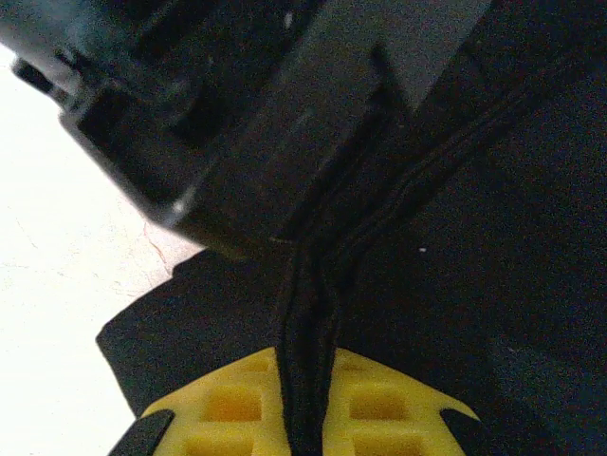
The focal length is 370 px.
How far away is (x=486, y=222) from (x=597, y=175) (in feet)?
0.113

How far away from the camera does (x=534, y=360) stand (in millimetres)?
106

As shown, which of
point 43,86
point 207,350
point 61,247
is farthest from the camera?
point 61,247

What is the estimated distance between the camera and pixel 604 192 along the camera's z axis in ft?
0.363

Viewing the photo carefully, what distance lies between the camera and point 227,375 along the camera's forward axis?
76 millimetres

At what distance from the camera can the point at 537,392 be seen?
0.104 m

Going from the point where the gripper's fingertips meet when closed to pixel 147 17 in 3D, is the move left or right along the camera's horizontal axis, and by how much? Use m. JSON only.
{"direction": "left", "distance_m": 0.019}

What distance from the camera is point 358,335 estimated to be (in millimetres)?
118

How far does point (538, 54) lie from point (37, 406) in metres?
0.230

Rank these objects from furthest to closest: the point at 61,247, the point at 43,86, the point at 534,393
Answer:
the point at 61,247 → the point at 534,393 → the point at 43,86

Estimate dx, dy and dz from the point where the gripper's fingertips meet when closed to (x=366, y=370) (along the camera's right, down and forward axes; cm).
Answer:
(1.3, -0.5, -1.5)

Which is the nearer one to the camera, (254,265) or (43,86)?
(43,86)

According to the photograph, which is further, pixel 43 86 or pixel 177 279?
pixel 177 279

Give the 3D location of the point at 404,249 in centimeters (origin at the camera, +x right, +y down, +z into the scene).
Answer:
(3.4, 0.7, 12.2)

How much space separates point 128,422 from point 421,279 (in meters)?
0.091

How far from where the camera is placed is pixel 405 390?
7.0 centimetres

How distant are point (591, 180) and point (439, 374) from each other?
0.246ft

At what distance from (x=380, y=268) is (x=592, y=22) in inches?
4.38

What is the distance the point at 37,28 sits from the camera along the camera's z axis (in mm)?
44

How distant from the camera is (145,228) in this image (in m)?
0.154

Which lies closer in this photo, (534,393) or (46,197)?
(534,393)

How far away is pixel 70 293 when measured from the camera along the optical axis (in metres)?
0.155

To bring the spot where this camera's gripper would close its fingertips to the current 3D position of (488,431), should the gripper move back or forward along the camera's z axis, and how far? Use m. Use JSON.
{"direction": "back", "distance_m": 0.036}

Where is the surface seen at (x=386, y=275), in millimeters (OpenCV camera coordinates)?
(28, 15, 120)

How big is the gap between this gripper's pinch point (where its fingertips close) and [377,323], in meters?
0.035

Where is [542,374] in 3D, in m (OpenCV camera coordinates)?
(0.069, 0.041, 0.104)
